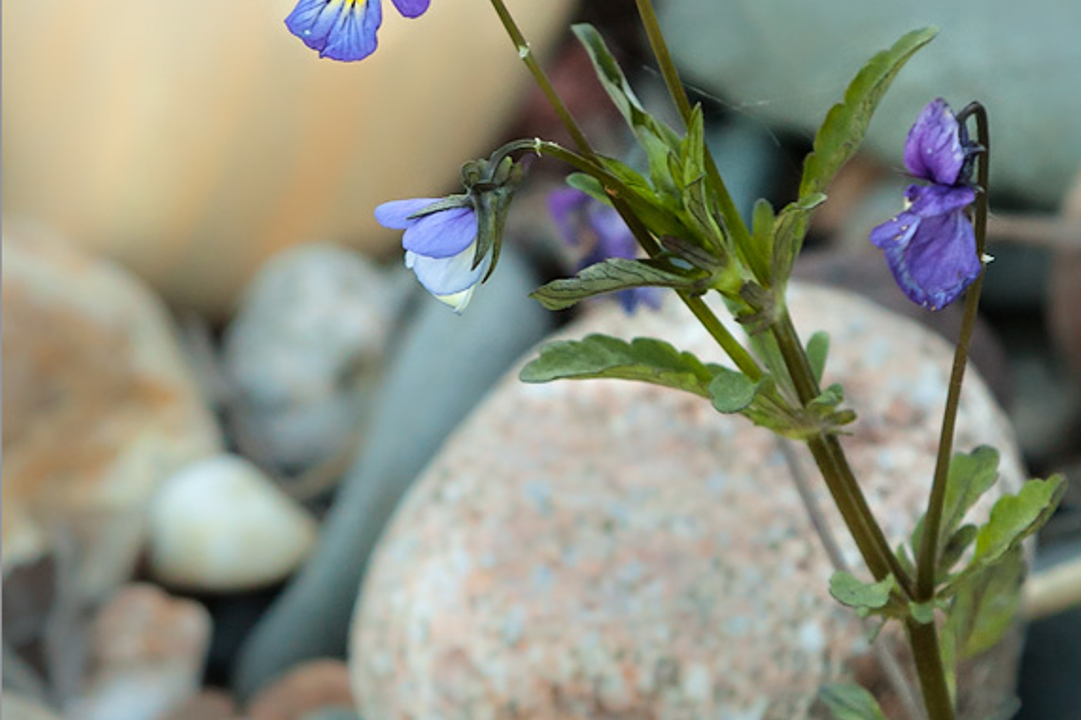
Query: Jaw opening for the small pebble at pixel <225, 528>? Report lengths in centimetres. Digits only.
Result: 1.3
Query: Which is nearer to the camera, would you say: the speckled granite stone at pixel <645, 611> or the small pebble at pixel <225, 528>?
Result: speckled granite stone
